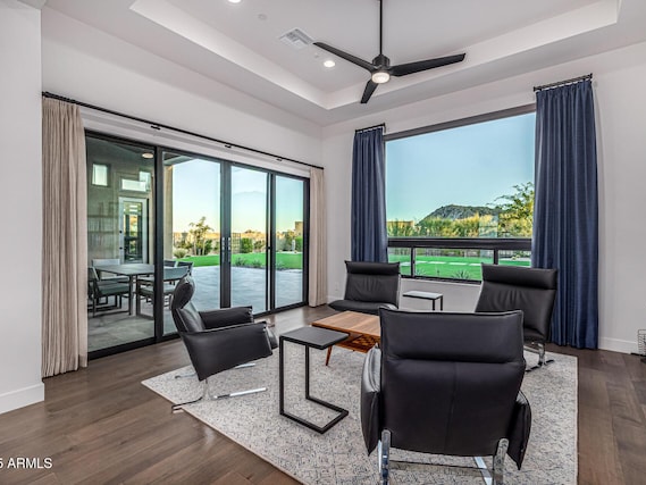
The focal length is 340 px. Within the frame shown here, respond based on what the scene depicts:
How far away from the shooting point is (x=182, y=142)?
4.04 meters

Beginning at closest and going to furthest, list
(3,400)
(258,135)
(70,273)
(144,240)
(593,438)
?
(593,438)
(3,400)
(70,273)
(144,240)
(258,135)

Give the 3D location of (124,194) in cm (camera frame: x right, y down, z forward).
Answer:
(-207, -50, 362)

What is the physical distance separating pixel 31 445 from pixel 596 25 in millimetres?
5467

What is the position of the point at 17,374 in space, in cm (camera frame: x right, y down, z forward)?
(-216, 93, 248)

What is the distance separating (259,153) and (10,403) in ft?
12.0

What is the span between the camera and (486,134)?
452 cm

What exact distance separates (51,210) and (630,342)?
571cm

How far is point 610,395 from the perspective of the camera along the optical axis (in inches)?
100

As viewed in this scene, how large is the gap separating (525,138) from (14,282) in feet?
17.4

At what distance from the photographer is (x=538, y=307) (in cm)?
305

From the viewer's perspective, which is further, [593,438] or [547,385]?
[547,385]

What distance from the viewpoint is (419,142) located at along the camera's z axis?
5.16m

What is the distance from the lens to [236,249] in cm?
476

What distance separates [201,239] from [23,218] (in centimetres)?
193

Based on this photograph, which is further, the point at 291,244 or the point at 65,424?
the point at 291,244

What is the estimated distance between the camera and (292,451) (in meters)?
1.94

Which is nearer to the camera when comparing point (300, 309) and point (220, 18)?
point (220, 18)

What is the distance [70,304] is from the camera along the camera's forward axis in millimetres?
3100

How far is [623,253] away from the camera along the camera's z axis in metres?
3.45

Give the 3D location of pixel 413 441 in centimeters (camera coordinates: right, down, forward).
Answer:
(40, 87, 148)

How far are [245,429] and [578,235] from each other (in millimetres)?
3759

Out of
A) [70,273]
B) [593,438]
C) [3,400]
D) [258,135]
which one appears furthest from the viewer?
[258,135]
